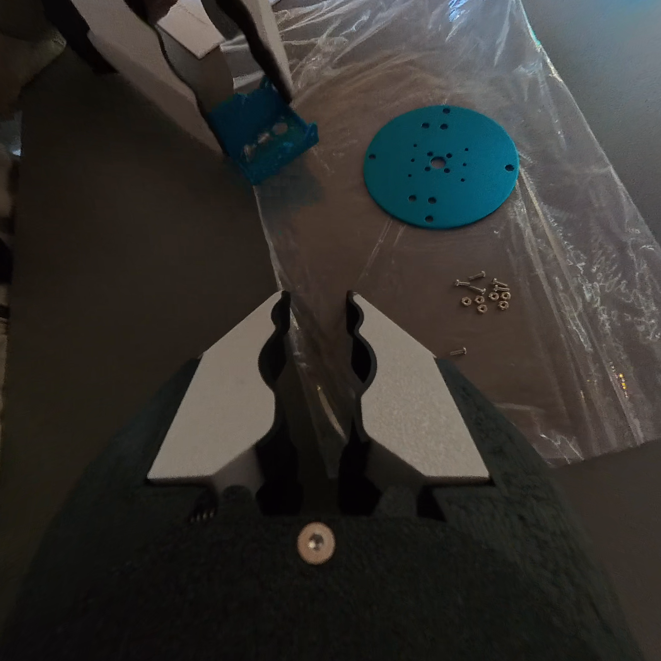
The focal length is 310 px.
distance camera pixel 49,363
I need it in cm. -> 16.2 cm.
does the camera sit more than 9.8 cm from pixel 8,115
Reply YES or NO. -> YES.
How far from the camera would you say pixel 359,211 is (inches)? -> 6.7 in.
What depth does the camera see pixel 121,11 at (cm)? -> 12.5 cm.
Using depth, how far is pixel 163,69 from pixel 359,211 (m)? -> 0.108 m.
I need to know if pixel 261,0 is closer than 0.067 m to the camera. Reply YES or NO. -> NO.
